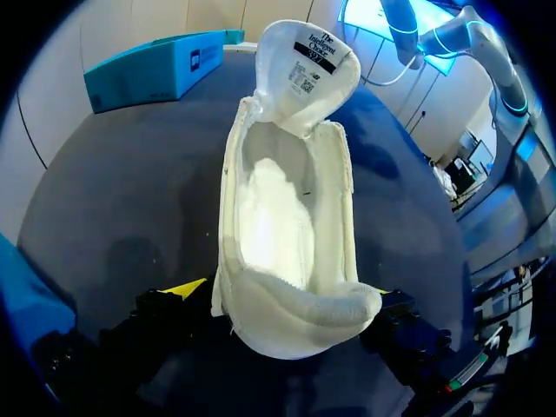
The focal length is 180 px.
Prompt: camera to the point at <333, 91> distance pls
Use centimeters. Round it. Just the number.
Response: 10

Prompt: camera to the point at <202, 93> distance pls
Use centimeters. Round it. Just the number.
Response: 32

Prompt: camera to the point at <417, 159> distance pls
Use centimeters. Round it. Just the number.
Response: 35

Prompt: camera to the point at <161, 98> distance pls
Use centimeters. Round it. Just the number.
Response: 28

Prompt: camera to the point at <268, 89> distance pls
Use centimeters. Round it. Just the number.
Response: 13

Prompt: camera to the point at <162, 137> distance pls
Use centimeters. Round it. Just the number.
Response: 23

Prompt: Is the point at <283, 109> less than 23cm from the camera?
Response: Yes.

